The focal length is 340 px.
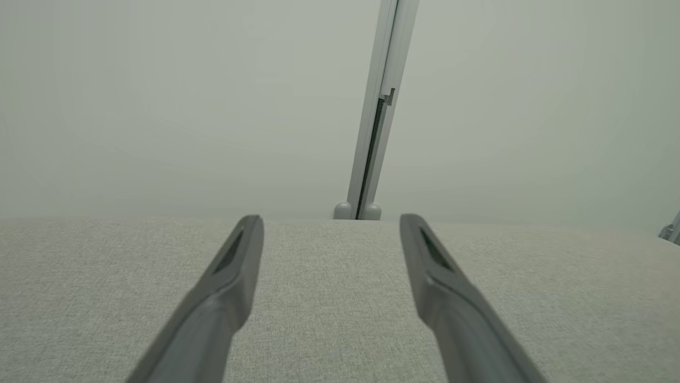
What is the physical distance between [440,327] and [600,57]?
3.057 feet

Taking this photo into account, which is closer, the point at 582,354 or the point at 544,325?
the point at 582,354

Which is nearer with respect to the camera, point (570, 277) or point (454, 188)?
point (570, 277)

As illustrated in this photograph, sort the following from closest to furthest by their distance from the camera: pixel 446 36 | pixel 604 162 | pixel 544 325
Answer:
pixel 544 325
pixel 446 36
pixel 604 162

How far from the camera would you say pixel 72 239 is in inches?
13.34

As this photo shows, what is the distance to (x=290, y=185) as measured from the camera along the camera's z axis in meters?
0.747

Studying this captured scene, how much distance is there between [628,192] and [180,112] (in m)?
1.138

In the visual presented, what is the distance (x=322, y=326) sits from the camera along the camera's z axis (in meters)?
0.263

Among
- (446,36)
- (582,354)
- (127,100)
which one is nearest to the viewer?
(582,354)

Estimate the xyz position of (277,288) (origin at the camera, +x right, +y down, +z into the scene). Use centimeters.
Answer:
(-5.5, 8.5, 29.8)

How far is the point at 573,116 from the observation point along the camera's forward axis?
0.799 metres

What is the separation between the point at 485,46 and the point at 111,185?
797mm

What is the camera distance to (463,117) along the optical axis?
0.755 meters

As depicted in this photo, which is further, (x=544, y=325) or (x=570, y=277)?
(x=570, y=277)

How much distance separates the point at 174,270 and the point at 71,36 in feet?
1.669

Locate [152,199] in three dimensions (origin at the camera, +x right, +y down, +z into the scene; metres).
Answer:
(-0.384, 0.016, 0.700)

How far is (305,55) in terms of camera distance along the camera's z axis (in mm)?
643

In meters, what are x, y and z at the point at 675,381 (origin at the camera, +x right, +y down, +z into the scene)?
(0.271, 0.154, 0.260)

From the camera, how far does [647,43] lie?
2.475 feet

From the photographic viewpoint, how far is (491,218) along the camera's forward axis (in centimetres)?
88.4

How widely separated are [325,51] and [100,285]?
530 mm

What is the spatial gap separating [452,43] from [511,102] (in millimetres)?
200

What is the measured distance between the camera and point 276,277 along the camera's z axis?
31.3 cm
